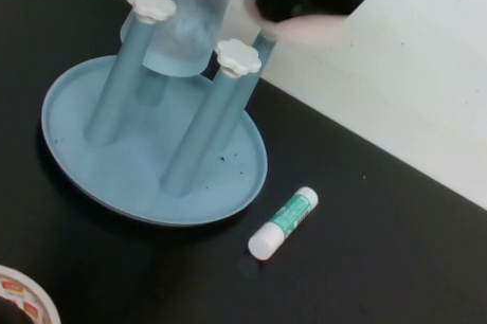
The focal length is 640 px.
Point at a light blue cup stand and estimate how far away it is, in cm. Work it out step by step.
Pixel: (167, 149)
Opposite edges: (58, 78), (265, 177)
Span in the image = √((265 − 58)² + (177 − 78)²) = 229 px
Actual span ≈ 17.6 cm
Distance = focal length × actual span / span in the image = 640 × 17.6 / 229 = 49.2 cm
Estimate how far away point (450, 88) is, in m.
0.581
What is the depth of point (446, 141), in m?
0.610
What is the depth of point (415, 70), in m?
0.580
